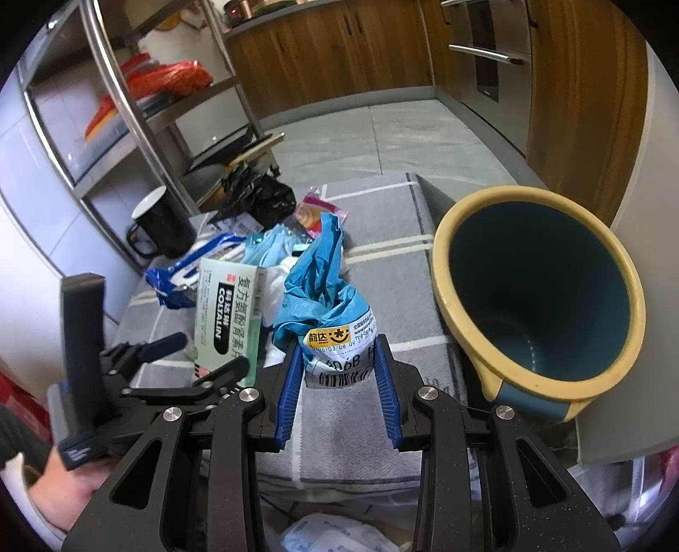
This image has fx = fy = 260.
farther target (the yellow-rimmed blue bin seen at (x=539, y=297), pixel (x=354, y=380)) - The yellow-rimmed blue bin seen at (x=539, y=297)
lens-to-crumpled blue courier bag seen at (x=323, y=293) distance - 5.2 inches
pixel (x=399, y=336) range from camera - 8.9 inches
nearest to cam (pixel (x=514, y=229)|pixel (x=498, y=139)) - Pixel (x=514, y=229)
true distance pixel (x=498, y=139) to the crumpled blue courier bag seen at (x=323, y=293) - 37.2 inches
